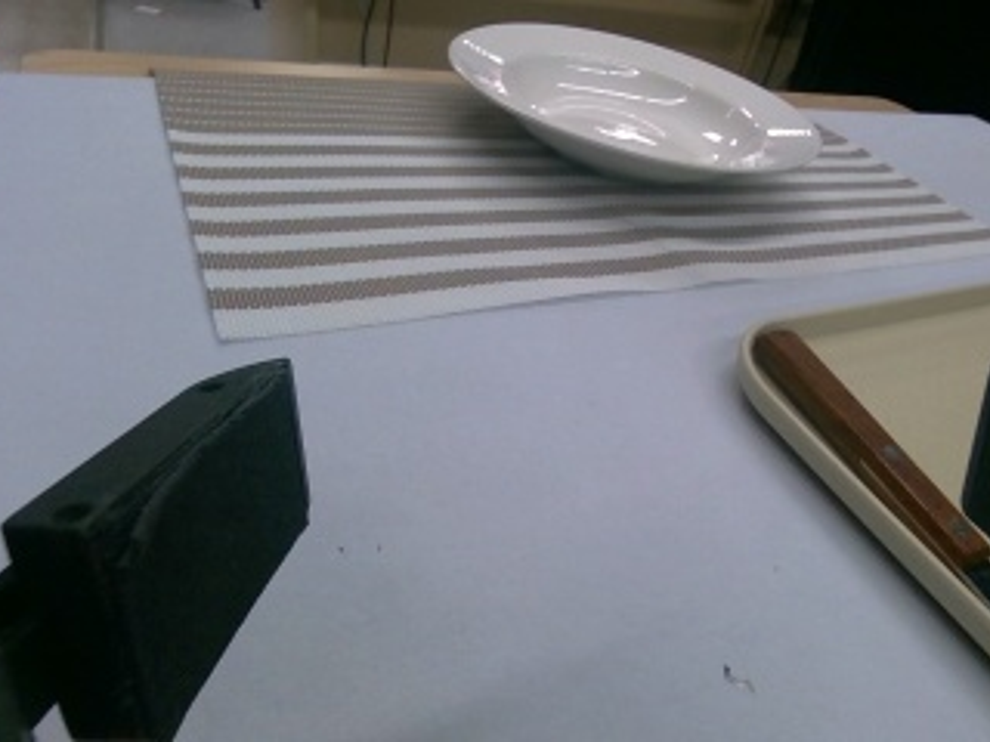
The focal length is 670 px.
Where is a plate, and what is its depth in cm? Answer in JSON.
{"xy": [632, 106], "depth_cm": 42.7}
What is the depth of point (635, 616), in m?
0.159
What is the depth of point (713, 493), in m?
0.195
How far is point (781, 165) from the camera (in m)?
0.332
